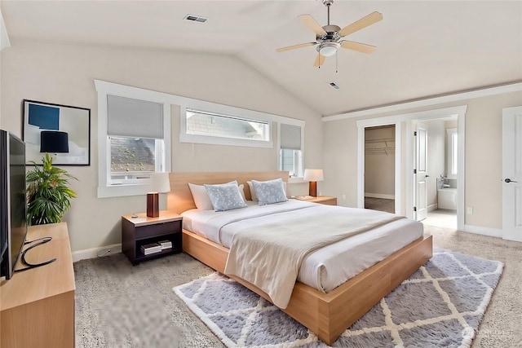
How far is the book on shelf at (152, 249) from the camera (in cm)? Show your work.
Edge pixels: (140, 250), (161, 246)
Actual size ≈ 24.4 cm
Apparent size = sqrt((161 - 140)^2 + (250 - 246)^2) = 21 px
Focal length ≈ 260 px
Distance from the camera = focal length * actual size / apparent size = 260 * 24.4 / 21 = 302.1 cm
